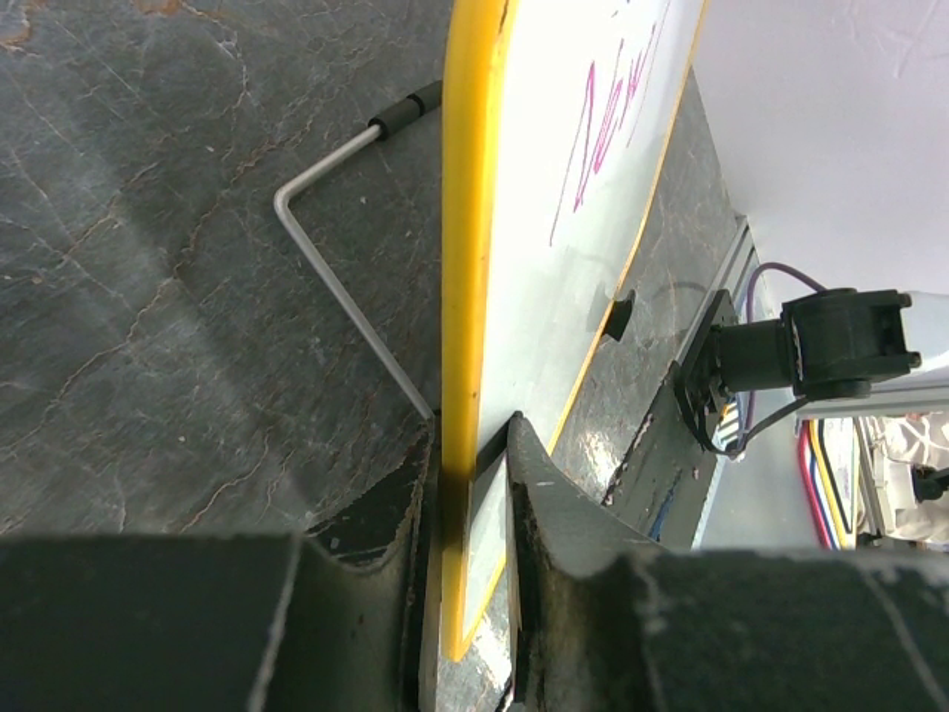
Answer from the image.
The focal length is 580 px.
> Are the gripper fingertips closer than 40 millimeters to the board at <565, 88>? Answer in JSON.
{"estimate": false}
